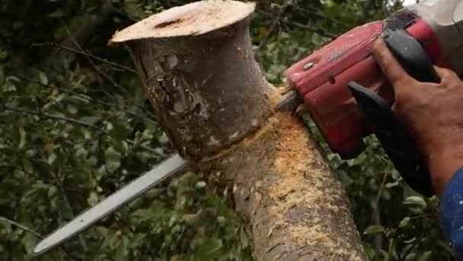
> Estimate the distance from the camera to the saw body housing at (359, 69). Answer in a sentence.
The depth of the saw body housing at (359, 69) is 1.88 m.
